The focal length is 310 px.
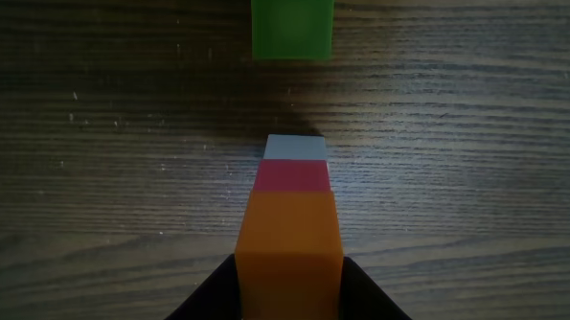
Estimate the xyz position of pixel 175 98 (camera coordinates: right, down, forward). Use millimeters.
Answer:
(-48, -27, 137)

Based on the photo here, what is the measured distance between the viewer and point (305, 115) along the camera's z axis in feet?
0.453

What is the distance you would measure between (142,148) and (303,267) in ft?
0.350

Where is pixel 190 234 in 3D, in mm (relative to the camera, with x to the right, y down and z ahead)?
(-52, 41, 171)

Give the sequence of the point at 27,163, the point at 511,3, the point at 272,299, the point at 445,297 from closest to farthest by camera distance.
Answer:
the point at 272,299, the point at 511,3, the point at 27,163, the point at 445,297

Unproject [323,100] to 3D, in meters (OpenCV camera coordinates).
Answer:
(0.017, -0.026, 0.135)

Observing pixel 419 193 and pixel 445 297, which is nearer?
pixel 419 193

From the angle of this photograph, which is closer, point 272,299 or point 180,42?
point 272,299

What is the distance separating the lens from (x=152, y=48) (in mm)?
127

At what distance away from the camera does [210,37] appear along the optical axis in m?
0.125

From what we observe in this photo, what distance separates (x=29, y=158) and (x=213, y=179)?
0.299ft

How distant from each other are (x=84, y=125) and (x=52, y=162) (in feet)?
0.099

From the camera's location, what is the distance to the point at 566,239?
0.165 metres

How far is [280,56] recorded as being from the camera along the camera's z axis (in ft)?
0.337

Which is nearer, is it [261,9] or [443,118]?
[261,9]

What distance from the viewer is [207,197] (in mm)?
160

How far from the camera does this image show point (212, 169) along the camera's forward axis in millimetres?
152

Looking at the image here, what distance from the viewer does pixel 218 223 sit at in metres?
0.167

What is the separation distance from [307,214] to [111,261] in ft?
0.489

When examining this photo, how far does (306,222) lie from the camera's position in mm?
87

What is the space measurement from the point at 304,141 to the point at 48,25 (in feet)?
0.376

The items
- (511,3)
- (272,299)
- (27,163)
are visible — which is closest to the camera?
(272,299)

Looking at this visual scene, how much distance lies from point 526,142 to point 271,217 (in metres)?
0.128
